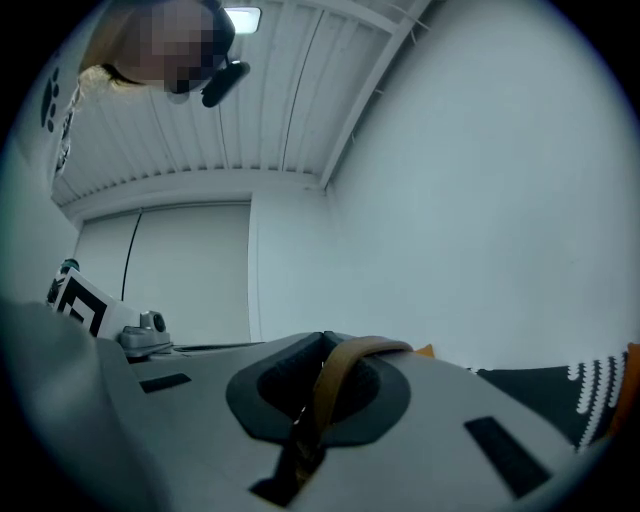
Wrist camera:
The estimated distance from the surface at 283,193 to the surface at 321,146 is 0.74 meters.
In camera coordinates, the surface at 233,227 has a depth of 1.67 meters.
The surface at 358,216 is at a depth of 1.45 meters.
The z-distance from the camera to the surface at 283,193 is 1.81 meters.
